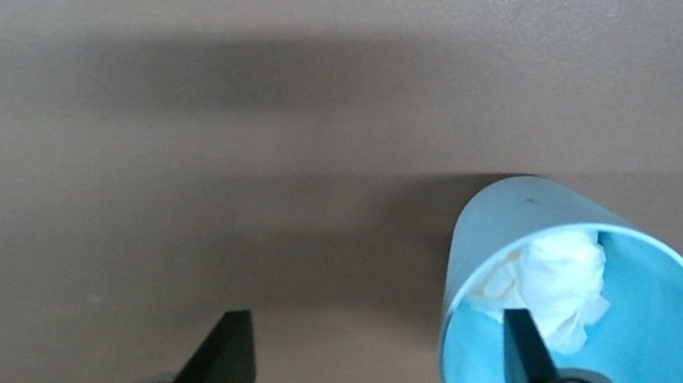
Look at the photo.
In 3D, how far are the fingertips from the blue cup at x=657, y=341?
Options: 79 centimetres | 38 centimetres | 9 centimetres | 18 centimetres
9 centimetres
